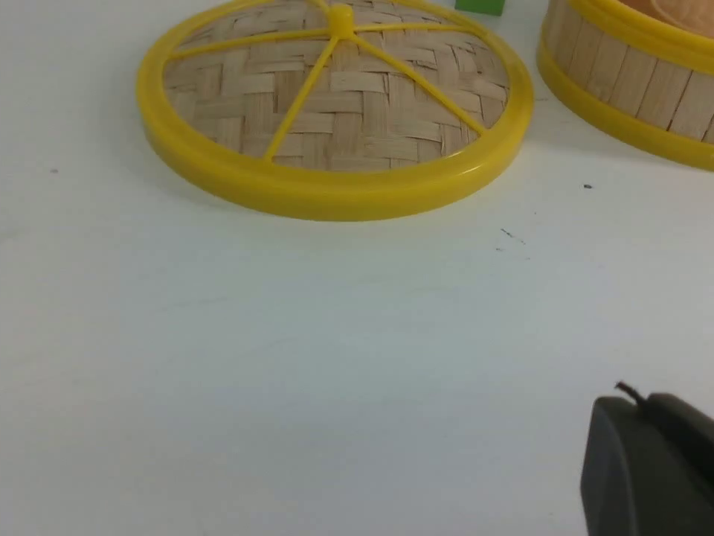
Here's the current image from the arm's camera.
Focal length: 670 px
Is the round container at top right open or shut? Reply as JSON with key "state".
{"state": "open"}

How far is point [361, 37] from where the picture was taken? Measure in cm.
That's 36.8 centimetres.

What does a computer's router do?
directs data between networks

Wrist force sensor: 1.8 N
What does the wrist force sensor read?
1.8 N

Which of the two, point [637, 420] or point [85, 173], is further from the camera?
Point [85, 173], it's more distant.

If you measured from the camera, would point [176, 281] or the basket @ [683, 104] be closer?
Point [176, 281], by the look of it.

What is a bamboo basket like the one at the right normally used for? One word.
steaming

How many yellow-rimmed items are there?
two

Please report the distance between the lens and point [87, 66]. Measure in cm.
The camera is 40.3 centimetres from point [87, 66].

